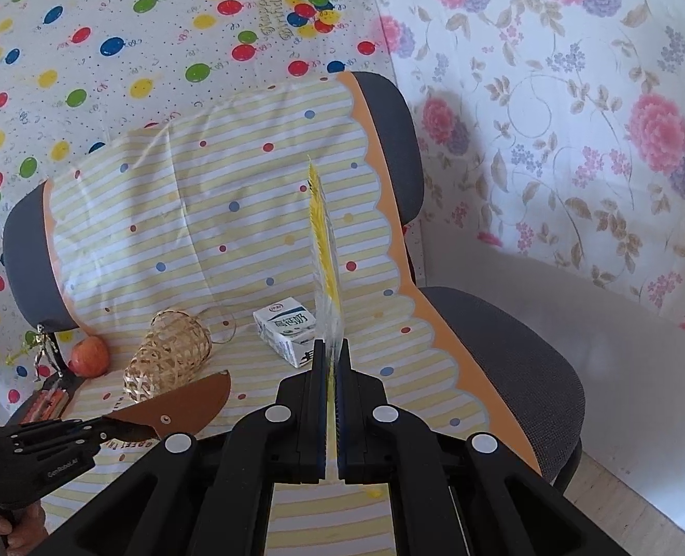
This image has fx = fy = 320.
### Let me know the depth of the surface at (185, 453). Give it in meters.
0.060

### Could you estimate how far the surface at (236, 24) is from the camera? Give it in meters.
0.493

### For this image, determine the depth of the surface at (192, 227). Give it in meters.
0.405

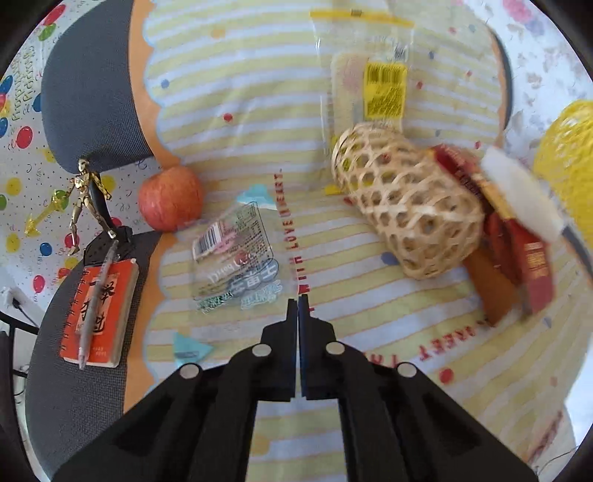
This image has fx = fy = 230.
### Let me know the depth of the surface at (396, 217). Give it in meters.
0.133

### Could you estimate how far the surface at (209, 244) is from the camera? Give it in meters.
0.200

### For this image, determine the depth of the surface at (381, 102). Give it in meters.
0.196

